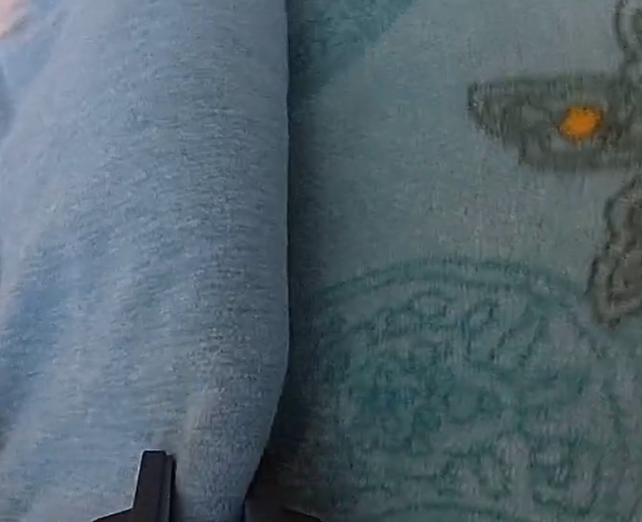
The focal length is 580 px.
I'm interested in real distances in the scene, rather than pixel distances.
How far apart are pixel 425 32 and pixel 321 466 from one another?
0.335ft

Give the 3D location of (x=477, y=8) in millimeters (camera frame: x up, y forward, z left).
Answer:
(58, 122, -38)

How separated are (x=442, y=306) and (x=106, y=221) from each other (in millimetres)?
82

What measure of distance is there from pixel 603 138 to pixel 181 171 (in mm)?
90

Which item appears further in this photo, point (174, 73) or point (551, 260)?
point (174, 73)

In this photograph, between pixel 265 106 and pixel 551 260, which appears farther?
pixel 265 106

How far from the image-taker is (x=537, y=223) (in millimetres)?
98

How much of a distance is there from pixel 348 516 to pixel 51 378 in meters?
0.089

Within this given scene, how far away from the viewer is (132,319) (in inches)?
4.90

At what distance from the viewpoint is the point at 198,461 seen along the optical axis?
0.106m

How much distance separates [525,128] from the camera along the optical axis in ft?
0.345

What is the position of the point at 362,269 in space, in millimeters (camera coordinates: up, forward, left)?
(-2, 124, -9)

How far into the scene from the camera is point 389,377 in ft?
0.362

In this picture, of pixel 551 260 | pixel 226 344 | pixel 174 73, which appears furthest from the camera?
pixel 174 73

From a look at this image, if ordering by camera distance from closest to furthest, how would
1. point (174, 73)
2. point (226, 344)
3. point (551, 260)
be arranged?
point (551, 260), point (226, 344), point (174, 73)

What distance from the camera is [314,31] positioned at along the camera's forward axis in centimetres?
16.4

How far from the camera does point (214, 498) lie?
0.103 metres

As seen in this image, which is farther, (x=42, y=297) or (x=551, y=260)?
(x=42, y=297)

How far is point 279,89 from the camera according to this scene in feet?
0.479

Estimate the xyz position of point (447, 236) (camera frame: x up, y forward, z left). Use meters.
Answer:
(0.005, 0.111, -0.025)

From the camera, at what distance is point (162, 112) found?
135 millimetres

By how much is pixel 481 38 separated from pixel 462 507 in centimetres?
9.5

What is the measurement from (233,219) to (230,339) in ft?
0.088
